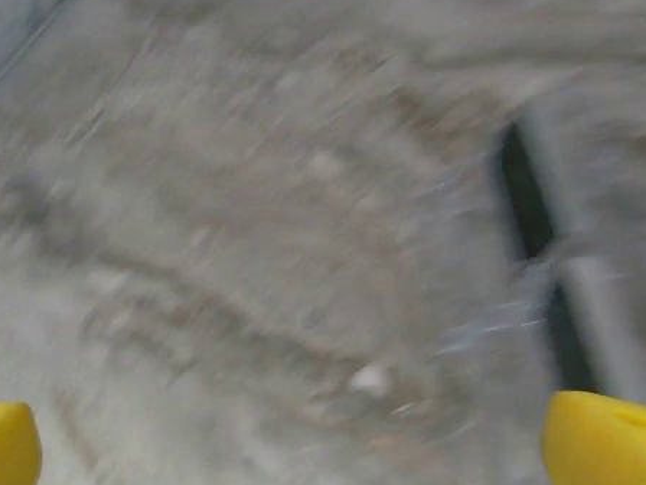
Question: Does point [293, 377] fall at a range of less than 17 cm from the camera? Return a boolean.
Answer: False

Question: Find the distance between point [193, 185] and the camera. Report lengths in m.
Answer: About 0.473 m.

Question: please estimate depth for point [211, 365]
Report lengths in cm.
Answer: About 37.9 cm.

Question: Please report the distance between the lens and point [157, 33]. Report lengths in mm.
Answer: About 616 mm.

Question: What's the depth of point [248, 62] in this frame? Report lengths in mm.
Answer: About 543 mm.

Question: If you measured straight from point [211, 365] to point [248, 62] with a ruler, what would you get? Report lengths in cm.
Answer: About 30.7 cm.

